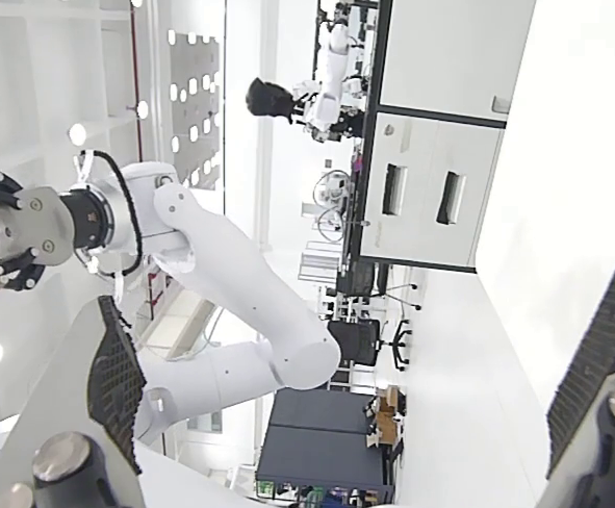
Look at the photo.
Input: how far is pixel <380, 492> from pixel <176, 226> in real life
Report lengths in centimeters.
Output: Roughly 527.3 cm.
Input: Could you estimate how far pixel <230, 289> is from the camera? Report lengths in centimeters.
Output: Roughly 68.0 cm.
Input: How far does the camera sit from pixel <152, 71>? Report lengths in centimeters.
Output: Roughly 710.4 cm.
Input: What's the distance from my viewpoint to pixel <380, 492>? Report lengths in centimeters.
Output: Roughly 513.2 cm.
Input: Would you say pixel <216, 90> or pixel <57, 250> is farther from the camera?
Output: Pixel <216, 90>.
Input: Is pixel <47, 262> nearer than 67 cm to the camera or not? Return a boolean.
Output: True
